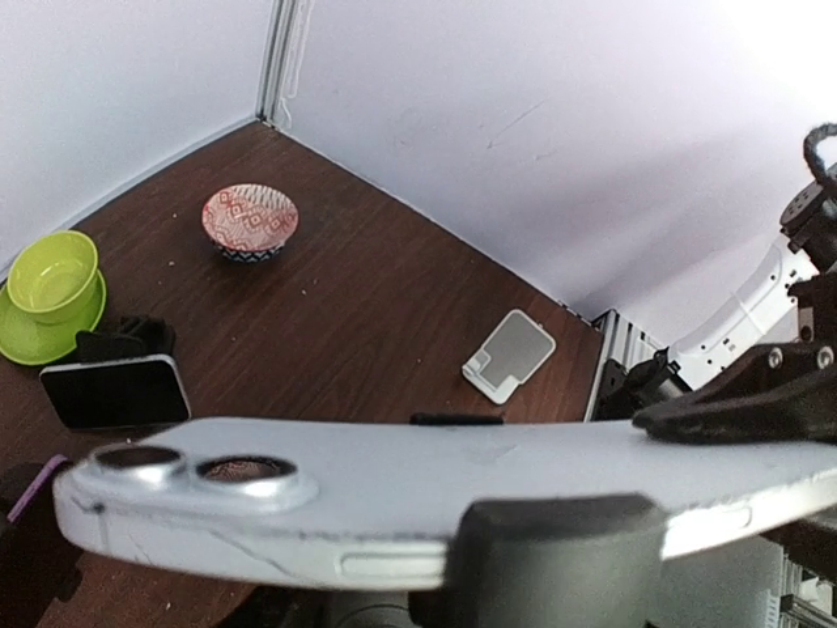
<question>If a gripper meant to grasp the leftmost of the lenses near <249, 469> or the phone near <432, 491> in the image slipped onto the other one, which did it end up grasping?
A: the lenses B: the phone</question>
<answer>B: the phone</answer>
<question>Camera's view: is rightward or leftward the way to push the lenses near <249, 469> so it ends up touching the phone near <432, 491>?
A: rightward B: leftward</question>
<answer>A: rightward</answer>
